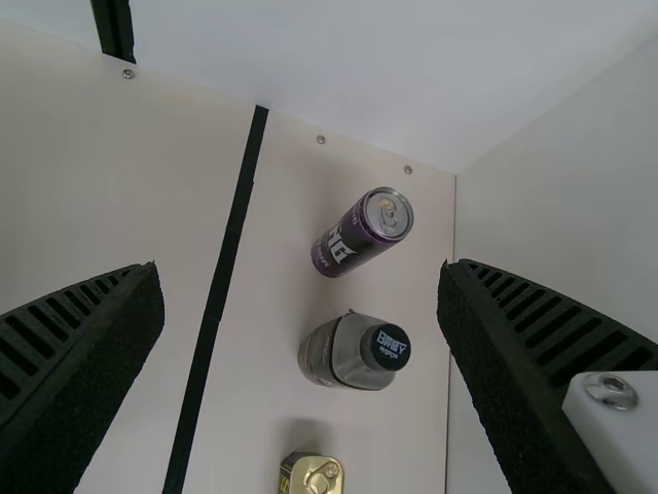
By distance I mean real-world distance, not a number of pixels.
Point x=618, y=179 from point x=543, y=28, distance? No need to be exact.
17 cm
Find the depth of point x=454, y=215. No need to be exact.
61 cm
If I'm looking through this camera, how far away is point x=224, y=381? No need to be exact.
43 cm
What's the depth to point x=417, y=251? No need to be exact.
57 cm
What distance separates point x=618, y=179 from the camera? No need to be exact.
38 cm
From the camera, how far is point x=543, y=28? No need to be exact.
40 cm
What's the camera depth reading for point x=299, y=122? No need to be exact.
56 cm
